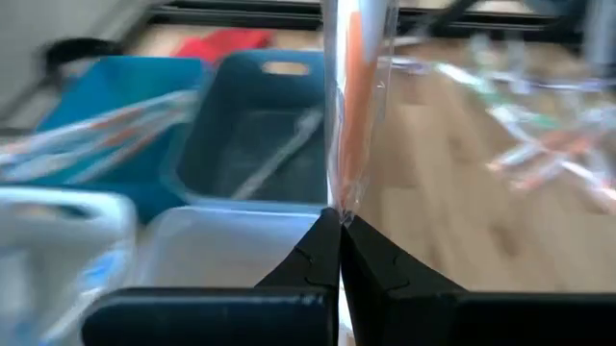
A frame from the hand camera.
- Depth estimate for the spot at (447, 181), please. Reply in plain English.
- I'd say 13.1 in.
- What is the distance between the camera and the spot at (460, 235)? Reply in plain English.
- Around 11.4 in.
- Checking: how far is the spot at (447, 181) from the spot at (227, 244)? Reply in plain English.
- ~9.2 in
- What's the camera's distance to the spot at (237, 141)? Reply in plain English.
- Estimated at 14.0 in.
